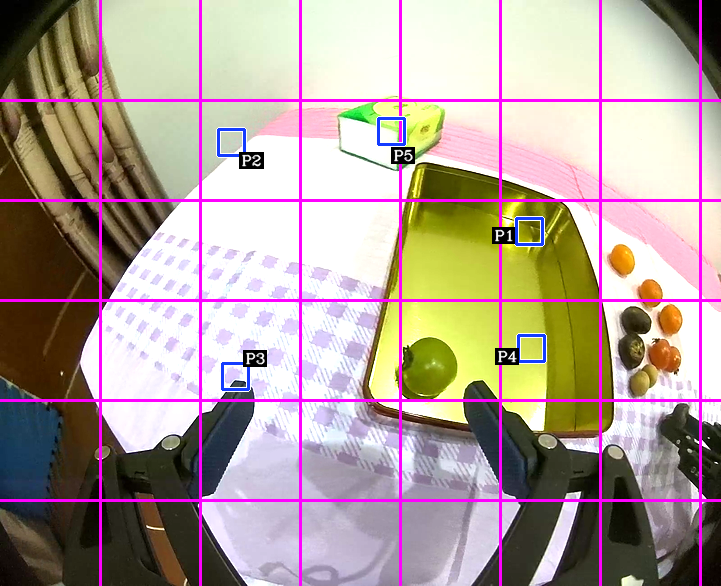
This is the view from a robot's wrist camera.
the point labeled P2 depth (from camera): 22.9 inches
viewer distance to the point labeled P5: 10.9 inches
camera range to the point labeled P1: 10.3 inches
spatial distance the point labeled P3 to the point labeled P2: 26.3 inches
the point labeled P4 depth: 7.7 inches
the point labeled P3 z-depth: 7.5 inches
